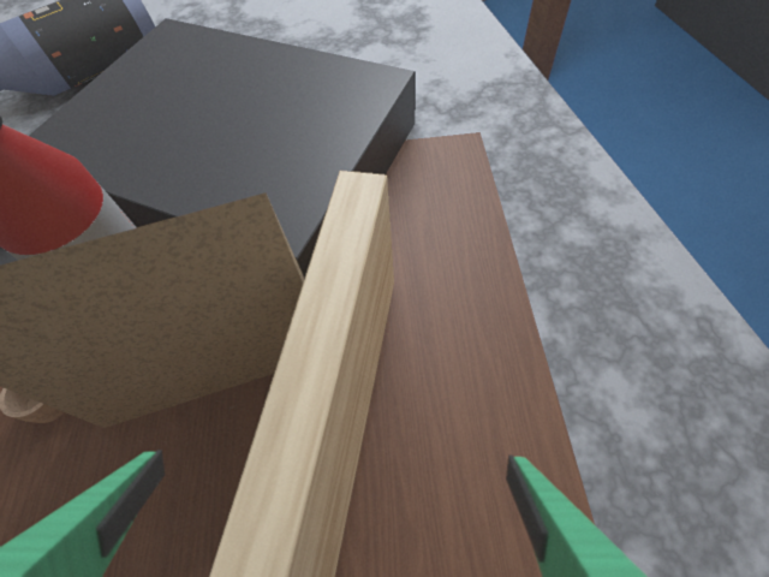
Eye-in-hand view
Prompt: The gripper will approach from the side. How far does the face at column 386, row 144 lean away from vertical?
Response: 0°

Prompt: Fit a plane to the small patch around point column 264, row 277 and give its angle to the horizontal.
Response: 90°

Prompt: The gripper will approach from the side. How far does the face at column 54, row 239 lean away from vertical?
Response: 0°

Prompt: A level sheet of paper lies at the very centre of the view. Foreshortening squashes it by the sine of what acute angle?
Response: 59°

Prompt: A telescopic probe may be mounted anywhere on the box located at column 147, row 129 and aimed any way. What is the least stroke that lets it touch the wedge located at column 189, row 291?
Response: 15 millimetres

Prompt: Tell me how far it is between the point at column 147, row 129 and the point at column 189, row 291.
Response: 210 millimetres

